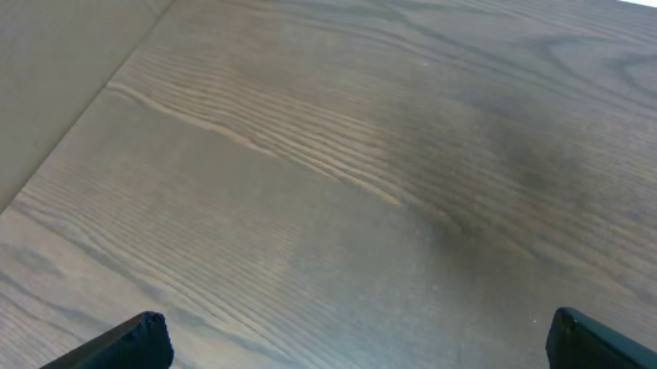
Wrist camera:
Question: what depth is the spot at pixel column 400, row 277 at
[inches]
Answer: The spot at pixel column 400, row 277 sits about 15.1 in away.

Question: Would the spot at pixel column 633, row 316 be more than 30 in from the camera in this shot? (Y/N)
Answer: N

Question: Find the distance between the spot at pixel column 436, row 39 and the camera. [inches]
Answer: It's 19.3 in away.

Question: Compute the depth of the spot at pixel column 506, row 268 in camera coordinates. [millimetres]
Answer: Looks like 366 mm.

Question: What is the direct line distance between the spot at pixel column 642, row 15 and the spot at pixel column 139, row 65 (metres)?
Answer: The distance is about 0.645 m.

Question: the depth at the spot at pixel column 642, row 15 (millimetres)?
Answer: It's about 448 mm away.

